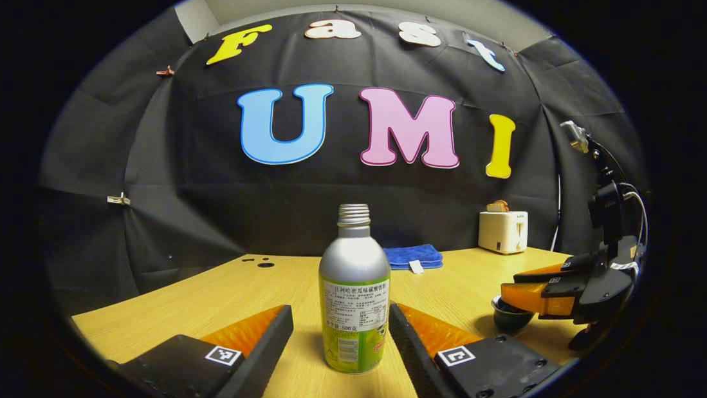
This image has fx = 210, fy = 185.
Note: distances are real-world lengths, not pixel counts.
Measure how far the point at (x=182, y=208) and the point at (x=190, y=260) are from each other. Reply in plain English.
Answer:
Roughly 0.180 m in a straight line.
depth of the point at (x=379, y=115)
Reply in plain English.
Answer:
Maybe 0.499 m.
Work out how far the point at (x=457, y=161) is from the point at (x=379, y=115). Reply in plain English.
Answer:
About 0.268 m, straight-line.
Depth estimate for the point at (x=383, y=78), please. Reply in plain English.
Answer:
It's 0.491 m away.
If I'm looking through this camera, how far away is the point at (x=190, y=260)? Reply in plain English.
Answer:
I'd estimate 0.448 m.
Who's farther from the camera here, the point at (x=221, y=319) or the point at (x=182, y=208)? Reply in plain English.
Answer:
Probably the point at (x=182, y=208).
how far away is the point at (x=397, y=62) from the camera in this shot
Reply in plain English.
Answer:
I'd estimate 0.497 m.
Depth to the point at (x=457, y=161), please. Reply in plain English.
Answer:
It's roughly 0.541 m from the lens.
